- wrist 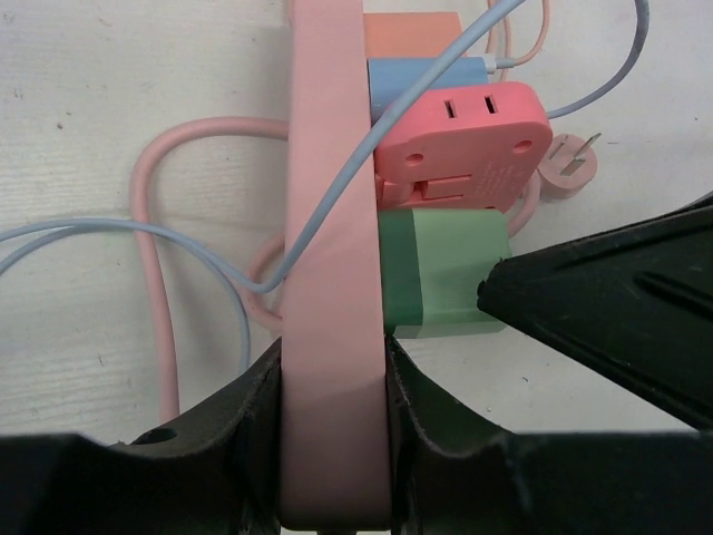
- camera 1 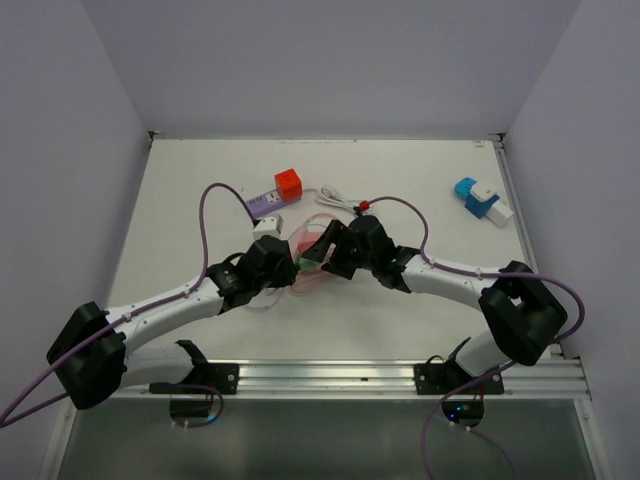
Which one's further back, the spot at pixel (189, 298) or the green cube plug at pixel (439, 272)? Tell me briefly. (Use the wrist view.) That would be the spot at pixel (189, 298).
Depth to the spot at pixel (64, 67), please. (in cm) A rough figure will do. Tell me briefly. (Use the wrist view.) About 18 cm.
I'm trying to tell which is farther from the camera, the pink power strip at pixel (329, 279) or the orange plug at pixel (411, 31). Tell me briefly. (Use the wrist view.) The orange plug.
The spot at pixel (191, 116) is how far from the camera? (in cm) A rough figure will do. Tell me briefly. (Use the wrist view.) About 20 cm.
